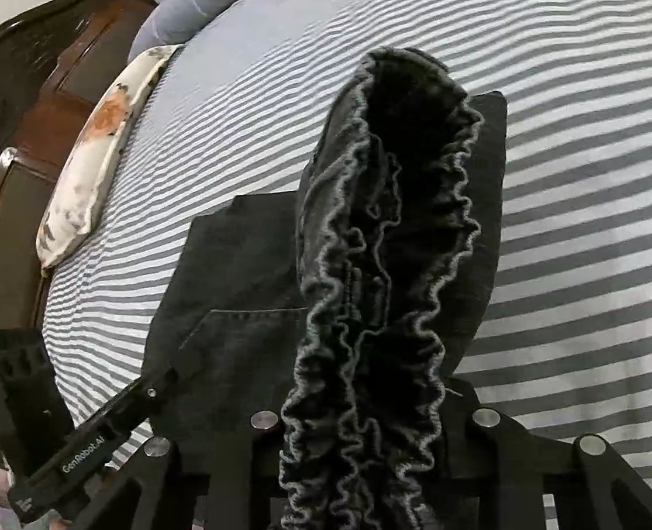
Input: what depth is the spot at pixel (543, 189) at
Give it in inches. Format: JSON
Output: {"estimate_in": 6.9}
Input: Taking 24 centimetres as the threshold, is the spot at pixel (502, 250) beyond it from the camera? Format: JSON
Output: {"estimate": false}
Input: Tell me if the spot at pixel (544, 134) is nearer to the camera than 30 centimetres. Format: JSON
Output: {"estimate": true}
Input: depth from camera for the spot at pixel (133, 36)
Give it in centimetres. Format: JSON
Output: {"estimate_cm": 119.2}
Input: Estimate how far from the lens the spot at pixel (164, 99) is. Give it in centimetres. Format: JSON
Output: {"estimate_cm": 70.0}
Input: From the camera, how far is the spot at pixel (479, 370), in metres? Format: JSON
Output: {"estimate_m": 0.169}
